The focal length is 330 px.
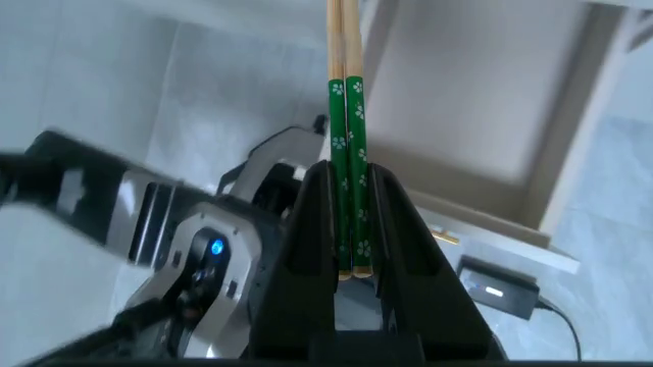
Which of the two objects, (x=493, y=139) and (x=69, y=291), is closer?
(x=493, y=139)

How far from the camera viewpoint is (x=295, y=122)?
106.3 cm

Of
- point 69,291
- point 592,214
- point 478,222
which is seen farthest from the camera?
point 69,291

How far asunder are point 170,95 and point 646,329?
61.99 inches

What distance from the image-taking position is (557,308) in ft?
2.835

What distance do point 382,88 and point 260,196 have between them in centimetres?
45.1

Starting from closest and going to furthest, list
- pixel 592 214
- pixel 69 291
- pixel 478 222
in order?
pixel 478 222, pixel 592 214, pixel 69 291

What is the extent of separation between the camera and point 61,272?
1168 millimetres

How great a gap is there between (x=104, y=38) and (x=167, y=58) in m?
0.240

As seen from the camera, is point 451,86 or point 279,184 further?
point 279,184

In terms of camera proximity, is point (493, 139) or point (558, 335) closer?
point (493, 139)

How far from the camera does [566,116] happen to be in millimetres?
490

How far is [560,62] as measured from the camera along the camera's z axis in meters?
0.541

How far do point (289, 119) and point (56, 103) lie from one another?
25.44 inches

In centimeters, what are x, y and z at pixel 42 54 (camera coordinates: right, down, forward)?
(-71.0, -32.9, 83.6)

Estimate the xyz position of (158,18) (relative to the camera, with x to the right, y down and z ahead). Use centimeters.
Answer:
(-53.7, -54.0, 107.8)

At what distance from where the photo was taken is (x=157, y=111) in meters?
1.248

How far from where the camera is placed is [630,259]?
807mm

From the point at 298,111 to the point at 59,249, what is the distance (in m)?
0.940

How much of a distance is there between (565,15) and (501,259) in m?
0.612

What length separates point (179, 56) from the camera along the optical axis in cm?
117.8

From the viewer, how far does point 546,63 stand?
0.547 meters

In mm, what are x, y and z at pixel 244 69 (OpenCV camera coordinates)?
(-260, -377, 1096)
